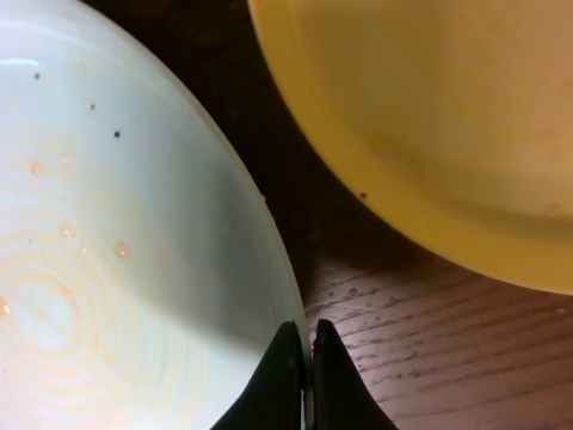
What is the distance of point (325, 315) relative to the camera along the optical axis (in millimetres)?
129

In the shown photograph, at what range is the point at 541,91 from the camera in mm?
104

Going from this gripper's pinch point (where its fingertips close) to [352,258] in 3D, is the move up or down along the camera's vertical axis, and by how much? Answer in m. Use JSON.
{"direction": "up", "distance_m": 0.020}

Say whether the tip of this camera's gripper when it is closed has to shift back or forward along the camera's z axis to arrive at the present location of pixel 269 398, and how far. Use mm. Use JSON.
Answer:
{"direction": "back", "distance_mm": 34}

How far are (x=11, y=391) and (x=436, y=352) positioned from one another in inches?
6.07

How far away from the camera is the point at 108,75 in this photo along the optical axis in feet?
0.381

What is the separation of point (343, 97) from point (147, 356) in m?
0.106

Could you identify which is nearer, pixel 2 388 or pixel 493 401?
pixel 493 401

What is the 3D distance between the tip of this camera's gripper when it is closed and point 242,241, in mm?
38

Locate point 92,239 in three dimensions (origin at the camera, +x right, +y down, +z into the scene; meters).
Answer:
(-0.063, 0.008, 0.128)

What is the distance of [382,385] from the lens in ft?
0.429

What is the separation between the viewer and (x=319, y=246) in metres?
0.124

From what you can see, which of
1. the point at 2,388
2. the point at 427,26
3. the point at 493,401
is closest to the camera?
the point at 427,26

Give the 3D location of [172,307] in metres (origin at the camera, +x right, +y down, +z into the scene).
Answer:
(-0.037, 0.030, 0.126)

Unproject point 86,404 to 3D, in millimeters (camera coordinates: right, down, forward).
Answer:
(-72, 68, 142)

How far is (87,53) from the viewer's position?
0.380 ft

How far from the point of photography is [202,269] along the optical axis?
12.1cm

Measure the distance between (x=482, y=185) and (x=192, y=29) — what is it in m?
0.098

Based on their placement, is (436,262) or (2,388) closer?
(436,262)

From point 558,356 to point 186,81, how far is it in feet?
0.479

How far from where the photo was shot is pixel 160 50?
0.391ft

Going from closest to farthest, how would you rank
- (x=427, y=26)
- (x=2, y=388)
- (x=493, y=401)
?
1. (x=427, y=26)
2. (x=493, y=401)
3. (x=2, y=388)

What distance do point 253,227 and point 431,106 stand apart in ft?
0.205

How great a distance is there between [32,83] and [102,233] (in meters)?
0.050

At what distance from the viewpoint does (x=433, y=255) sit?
120 millimetres

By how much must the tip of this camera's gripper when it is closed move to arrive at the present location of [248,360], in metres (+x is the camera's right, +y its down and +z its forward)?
(-0.015, 0.011, 0.028)
